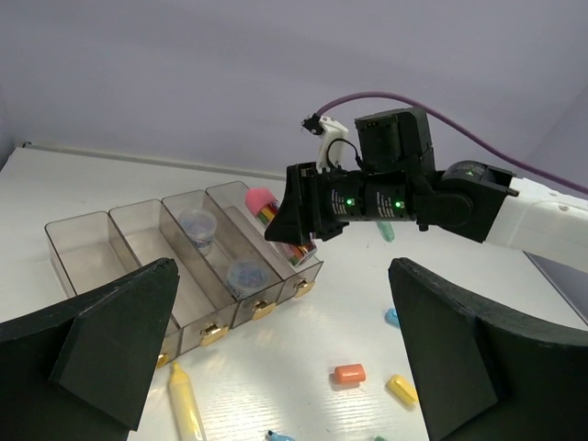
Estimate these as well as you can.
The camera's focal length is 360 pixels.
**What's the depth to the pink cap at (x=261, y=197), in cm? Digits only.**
51.0

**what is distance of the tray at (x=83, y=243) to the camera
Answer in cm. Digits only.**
51.5

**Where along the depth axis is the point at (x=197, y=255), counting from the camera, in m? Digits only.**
0.510

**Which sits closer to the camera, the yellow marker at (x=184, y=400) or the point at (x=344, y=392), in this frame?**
yellow marker at (x=184, y=400)

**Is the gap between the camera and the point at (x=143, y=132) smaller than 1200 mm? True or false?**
true

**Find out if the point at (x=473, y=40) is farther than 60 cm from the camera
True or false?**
true

